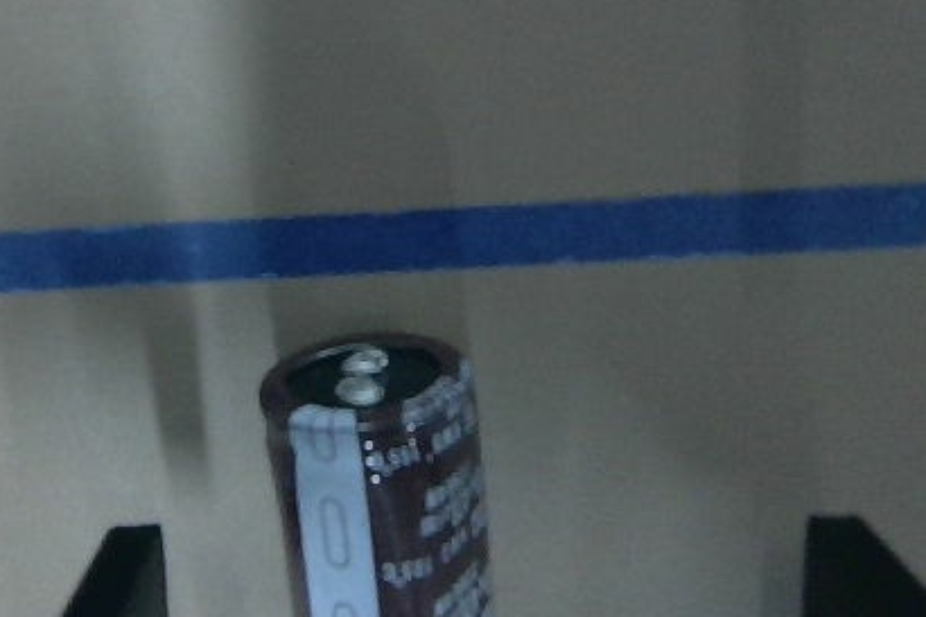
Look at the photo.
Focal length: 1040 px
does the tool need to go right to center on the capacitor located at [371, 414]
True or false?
false
